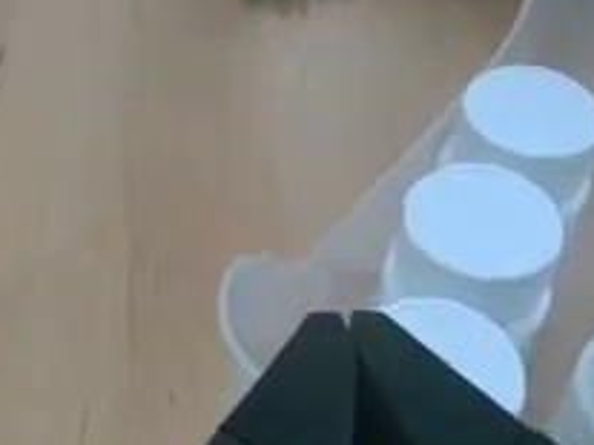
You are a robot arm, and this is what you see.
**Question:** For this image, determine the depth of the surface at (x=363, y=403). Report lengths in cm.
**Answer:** It's 8.6 cm away.

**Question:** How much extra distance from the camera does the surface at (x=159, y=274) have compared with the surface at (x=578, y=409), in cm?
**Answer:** By about 7.8 cm.

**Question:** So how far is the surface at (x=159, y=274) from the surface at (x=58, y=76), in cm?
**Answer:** Just about 10.4 cm.

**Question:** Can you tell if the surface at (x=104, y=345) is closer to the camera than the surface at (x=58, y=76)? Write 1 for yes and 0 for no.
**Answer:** 1

